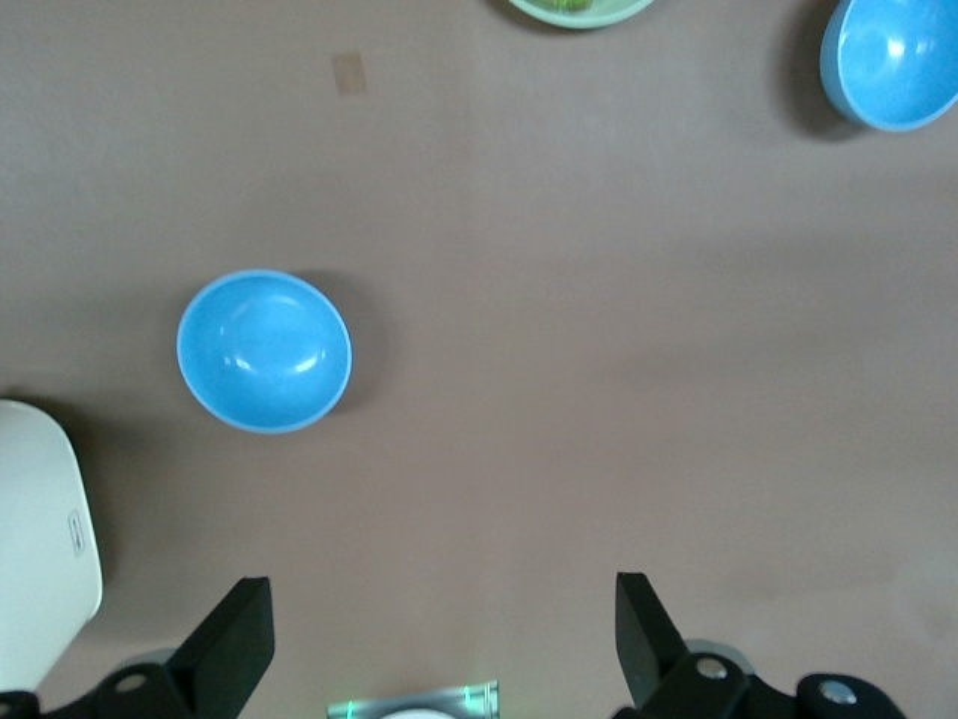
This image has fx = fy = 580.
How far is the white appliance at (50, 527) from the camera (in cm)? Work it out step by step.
Actual span ≈ 20.5 cm
Opposite edges: (50, 417), (50, 668)
Apparent span = 668 - 417 = 251 px
Distance from the camera = focal length * actual span / apparent span = 580 * 20.5 / 251 = 47.4 cm
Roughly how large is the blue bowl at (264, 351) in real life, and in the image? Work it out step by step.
Actual span ≈ 13.5 cm
Opposite edges: (177, 351), (351, 351)
Apparent span = 351 - 177 = 174 px
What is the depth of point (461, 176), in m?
0.50
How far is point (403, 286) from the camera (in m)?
0.52
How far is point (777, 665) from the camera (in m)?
0.73
